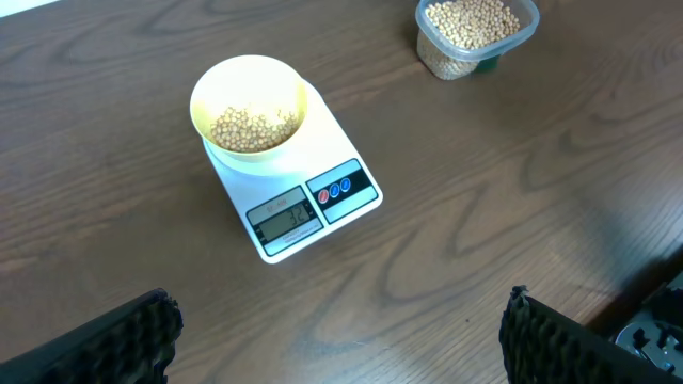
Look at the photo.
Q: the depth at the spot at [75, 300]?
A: 13 inches
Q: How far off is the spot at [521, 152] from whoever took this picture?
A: 18 inches
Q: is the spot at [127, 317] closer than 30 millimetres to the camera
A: no
